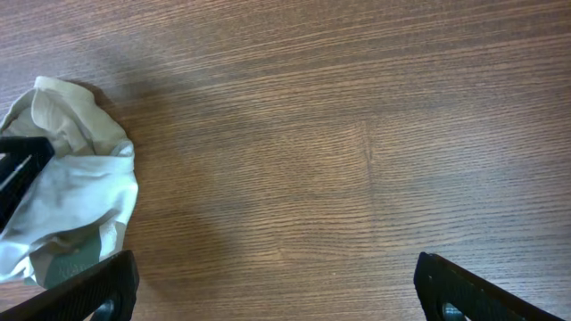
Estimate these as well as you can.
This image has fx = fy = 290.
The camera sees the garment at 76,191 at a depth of 21 centimeters.
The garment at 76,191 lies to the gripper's left.
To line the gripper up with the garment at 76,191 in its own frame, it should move 15 centimeters left and 4 centimeters down.
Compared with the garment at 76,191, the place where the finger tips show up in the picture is lower.
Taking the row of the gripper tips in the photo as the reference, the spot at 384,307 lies below it.
